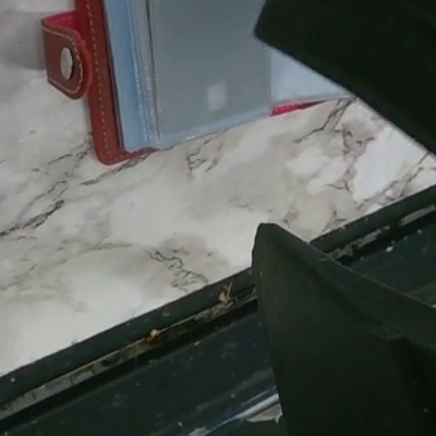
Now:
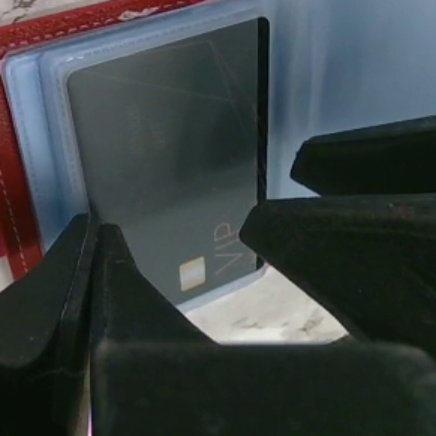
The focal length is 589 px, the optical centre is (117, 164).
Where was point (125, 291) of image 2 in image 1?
on the gripper
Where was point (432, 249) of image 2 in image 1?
moved
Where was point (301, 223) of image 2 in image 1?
moved
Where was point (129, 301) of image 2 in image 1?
on the gripper
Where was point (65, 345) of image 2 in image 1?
on the gripper
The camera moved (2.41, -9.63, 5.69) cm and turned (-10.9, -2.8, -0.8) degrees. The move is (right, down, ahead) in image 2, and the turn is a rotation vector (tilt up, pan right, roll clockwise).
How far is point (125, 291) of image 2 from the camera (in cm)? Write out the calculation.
Same point in image 1: it moves with the camera, so can't triangulate
Depth ≈ 9.5 cm
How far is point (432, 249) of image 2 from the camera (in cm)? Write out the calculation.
Same point in image 1: it moved, so can't triangulate
Depth ≈ 10.8 cm
